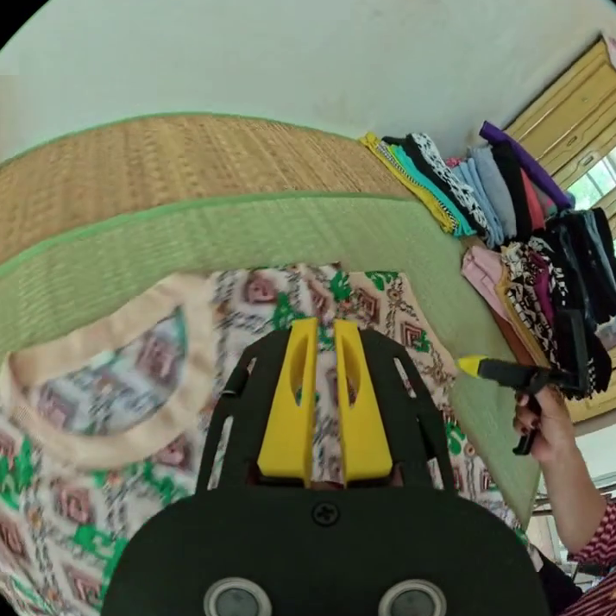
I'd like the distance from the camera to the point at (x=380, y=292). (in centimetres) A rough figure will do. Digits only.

37

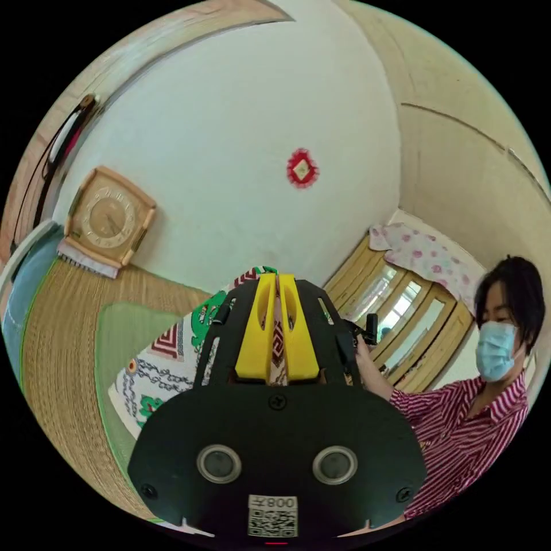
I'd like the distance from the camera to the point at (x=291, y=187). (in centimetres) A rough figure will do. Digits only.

98

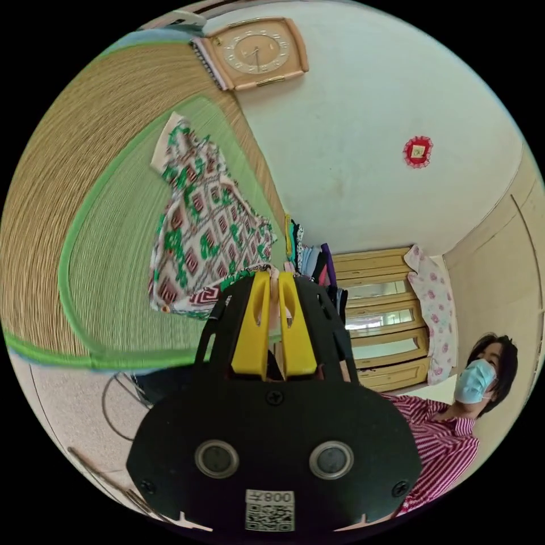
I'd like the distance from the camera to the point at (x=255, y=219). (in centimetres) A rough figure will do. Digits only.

64

